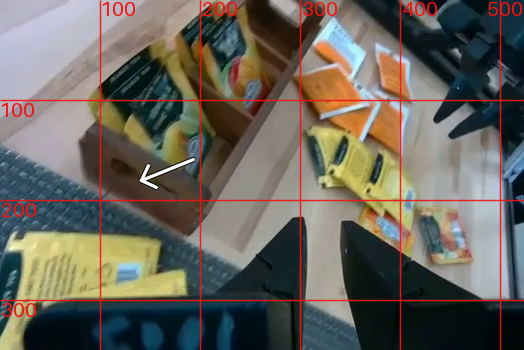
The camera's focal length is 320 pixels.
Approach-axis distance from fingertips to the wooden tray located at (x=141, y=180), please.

2.8 inches

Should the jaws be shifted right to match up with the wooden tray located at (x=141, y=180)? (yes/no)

no

